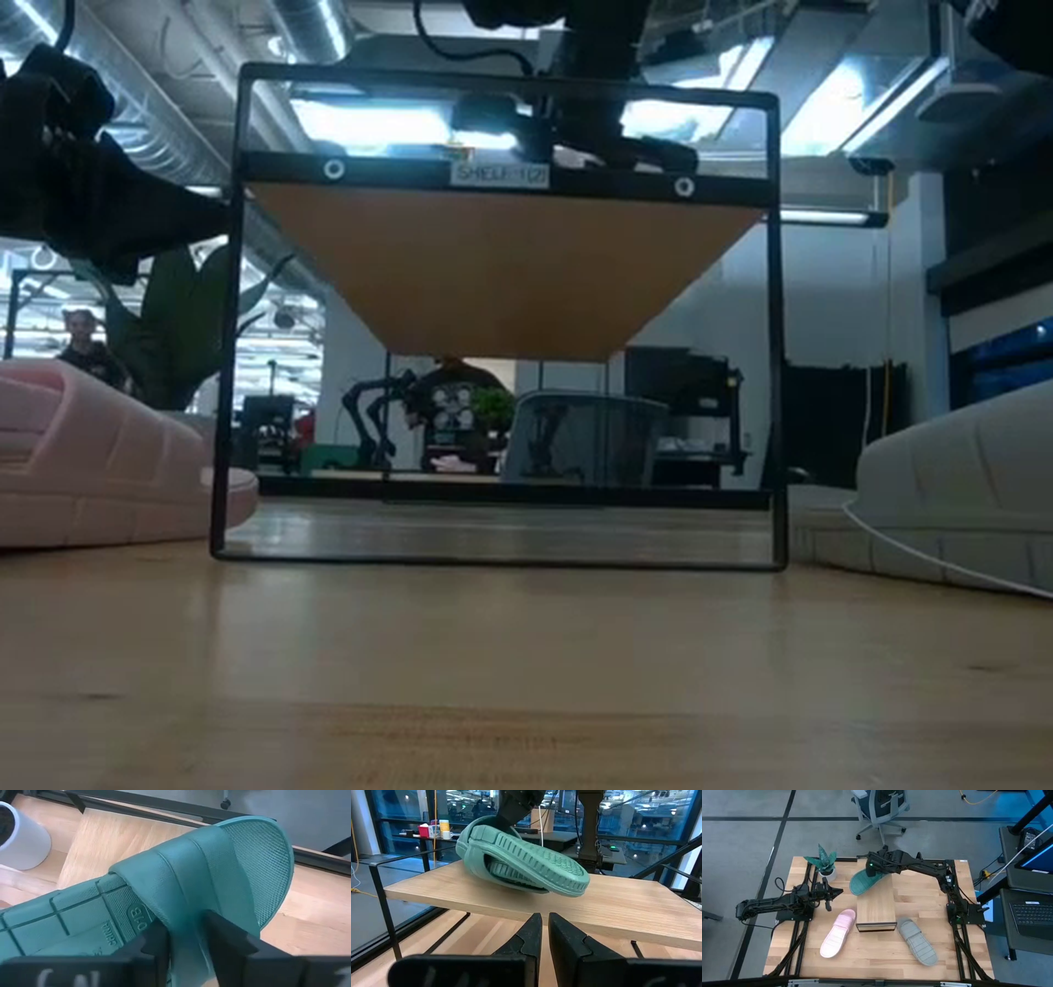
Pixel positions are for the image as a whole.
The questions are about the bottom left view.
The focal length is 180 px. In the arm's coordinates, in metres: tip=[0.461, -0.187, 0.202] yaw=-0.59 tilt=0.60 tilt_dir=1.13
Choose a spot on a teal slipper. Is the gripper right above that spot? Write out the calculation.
Teal slipper: pixel (191, 888)
Going straight down, the gripper lands at: (192, 918)
Error right in the picture ≈ 0.000 m
Error up in the picture ≈ 0.013 m
Picture right, in the arm's axes = (cos(yaw), sin(yaw)) = (cos(-0.59), sin(-0.59)) = (0.831, -0.556)
Picture up, in the arm's axes = (-sin(yaw), cos(yaw)) = (0.556, 0.831)
Move = error right * picture right + error up * picture up = 0.000 * (0.831, -0.556) + 0.013 * (0.556, 0.831) = (0.007, 0.011) m
Goal = tip + move = (0.461, -0.187) + (0.007, 0.011) = (0.468, -0.176) m
Distance to move = sqrt(0.007^2 + 0.011^2) = 0.013 m
Lined up (within 0.02 m)? 0.013 < 0.02, so yes
